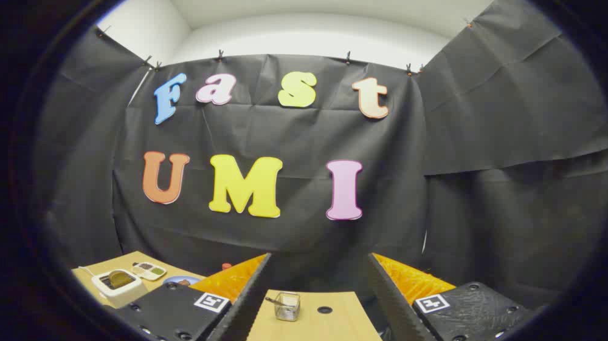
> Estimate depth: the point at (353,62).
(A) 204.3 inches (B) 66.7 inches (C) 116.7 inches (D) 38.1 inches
D
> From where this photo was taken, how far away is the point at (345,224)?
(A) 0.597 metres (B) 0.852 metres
B
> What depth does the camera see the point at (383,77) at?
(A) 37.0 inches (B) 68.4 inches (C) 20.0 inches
A
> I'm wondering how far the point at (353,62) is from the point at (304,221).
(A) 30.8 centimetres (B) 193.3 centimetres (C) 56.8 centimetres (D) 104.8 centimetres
D
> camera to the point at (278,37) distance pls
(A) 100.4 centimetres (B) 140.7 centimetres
A
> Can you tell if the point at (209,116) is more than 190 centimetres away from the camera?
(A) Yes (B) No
B
